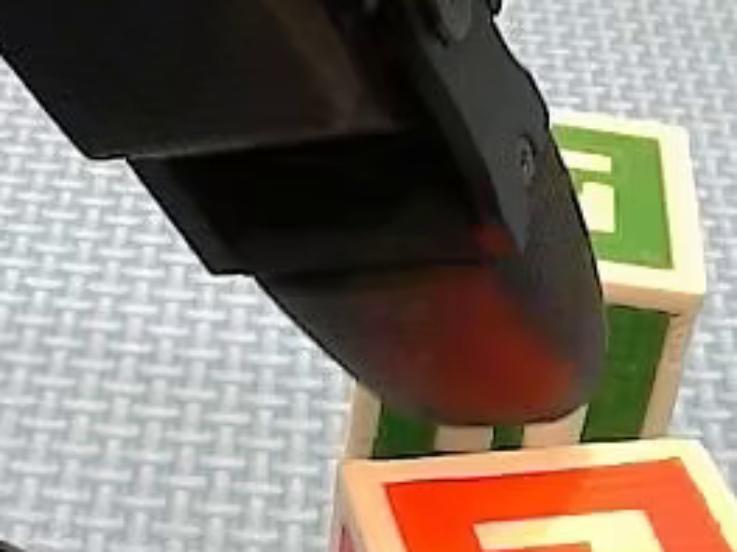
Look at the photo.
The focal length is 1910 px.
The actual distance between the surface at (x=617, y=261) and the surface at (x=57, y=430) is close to 6.5 cm.
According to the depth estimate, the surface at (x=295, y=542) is 19.6 cm from the camera.
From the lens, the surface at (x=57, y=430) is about 20.9 cm away.
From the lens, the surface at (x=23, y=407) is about 21.2 cm away.
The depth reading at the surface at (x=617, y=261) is 19.0 cm.
